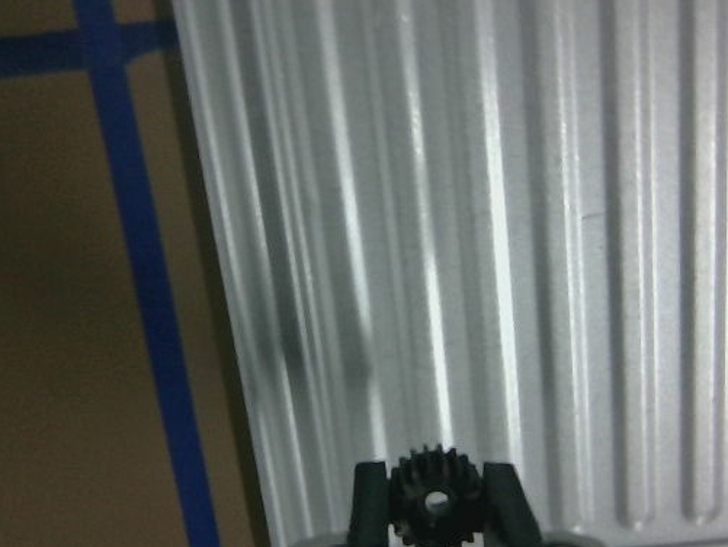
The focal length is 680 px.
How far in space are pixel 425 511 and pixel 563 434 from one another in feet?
0.245

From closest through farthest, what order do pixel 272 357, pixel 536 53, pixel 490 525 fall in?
pixel 490 525 < pixel 536 53 < pixel 272 357

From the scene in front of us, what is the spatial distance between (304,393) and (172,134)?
0.266ft

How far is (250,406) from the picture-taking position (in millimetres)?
198

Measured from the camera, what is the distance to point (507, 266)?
0.187 metres

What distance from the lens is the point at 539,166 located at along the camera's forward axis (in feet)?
0.589

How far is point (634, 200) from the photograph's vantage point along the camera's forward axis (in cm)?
18.1

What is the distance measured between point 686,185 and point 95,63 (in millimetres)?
160

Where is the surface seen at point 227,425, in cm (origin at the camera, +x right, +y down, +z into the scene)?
(-4.0, 4.5, 20.2)

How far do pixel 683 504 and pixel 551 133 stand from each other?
0.121m

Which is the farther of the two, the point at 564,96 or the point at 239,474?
the point at 239,474

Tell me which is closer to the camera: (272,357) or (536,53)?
(536,53)

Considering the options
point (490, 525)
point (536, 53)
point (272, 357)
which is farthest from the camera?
point (272, 357)

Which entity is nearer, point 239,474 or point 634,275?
point 634,275

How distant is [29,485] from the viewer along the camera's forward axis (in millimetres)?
209

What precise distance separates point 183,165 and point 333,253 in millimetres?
47

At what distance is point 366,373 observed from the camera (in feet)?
0.643

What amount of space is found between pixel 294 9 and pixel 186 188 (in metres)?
0.055

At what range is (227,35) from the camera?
17.2 centimetres

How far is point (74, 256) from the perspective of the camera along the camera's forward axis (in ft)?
0.624

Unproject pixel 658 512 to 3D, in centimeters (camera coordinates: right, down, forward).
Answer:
(9.0, 7.3, 20.5)

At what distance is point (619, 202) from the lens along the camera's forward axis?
181 millimetres

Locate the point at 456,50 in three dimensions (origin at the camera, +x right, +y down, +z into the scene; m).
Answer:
(0.024, -0.057, 0.172)
